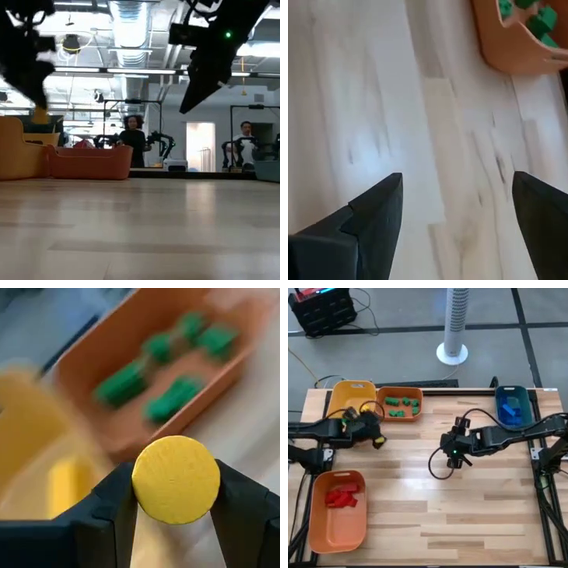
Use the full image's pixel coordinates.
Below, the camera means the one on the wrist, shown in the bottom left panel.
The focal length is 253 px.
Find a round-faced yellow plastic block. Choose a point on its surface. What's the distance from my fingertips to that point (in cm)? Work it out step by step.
Where the fingertips would meet: at (170, 474), depth: about 11.0 cm
Round-faced yellow plastic block: at (176, 479), depth: about 8.3 cm
Forward = object depth - fingertip depth = 8.3 - 11.0 = -2.7 cm
Right of the fingertips: about 0.0 cm
Down from the fingertips: about -0.3 cm
Total distance = sqrt(forward^2 + right^2 + down^2) = sqrt((-2.7)^2 + 0.0^2 + (-0.3)^2) = 2.7 cm
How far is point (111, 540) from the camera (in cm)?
6.2
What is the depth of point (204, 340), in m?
0.301
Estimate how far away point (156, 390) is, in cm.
32.2
